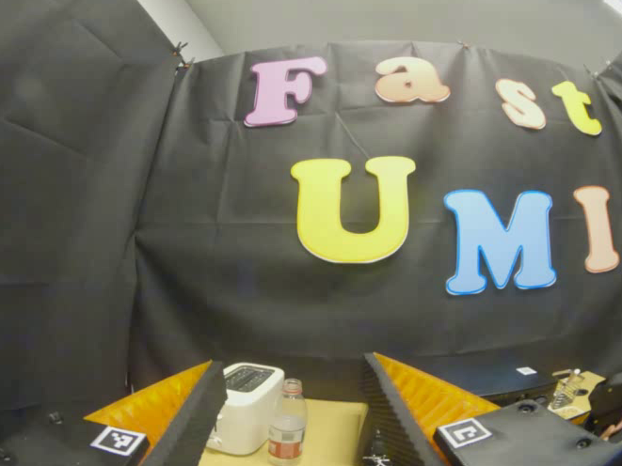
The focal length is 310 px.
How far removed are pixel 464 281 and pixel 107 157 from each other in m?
1.134

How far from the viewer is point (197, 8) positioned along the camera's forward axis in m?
1.956

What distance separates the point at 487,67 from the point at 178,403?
1.405 meters

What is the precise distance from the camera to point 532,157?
2.566ft

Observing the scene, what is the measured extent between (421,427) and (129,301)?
3.097 ft

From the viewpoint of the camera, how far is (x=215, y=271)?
0.836 m

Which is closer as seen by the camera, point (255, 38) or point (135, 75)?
point (135, 75)

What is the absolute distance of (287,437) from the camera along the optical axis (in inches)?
15.67

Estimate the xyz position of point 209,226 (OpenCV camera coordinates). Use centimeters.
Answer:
(-30.7, -2.0, 87.3)

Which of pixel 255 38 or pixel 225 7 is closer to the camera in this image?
pixel 225 7

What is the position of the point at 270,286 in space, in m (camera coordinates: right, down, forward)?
(-0.110, 0.167, 0.813)

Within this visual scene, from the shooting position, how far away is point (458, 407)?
0.277 ft

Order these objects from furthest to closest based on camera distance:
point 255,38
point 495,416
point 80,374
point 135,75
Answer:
point 255,38 → point 135,75 → point 80,374 → point 495,416

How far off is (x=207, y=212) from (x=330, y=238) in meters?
0.391

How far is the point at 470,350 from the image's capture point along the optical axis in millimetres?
681

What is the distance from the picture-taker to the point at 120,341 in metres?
0.722

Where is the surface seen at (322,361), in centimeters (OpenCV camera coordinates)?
(3.8, 39.5, 75.1)

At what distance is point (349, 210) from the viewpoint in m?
0.842

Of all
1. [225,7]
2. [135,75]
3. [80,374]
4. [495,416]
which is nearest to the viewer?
[495,416]

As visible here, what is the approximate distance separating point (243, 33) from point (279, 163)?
8.262 ft

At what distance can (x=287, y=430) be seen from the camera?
1.315ft

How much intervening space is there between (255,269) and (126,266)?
0.411 metres

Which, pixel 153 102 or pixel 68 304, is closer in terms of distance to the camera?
pixel 68 304
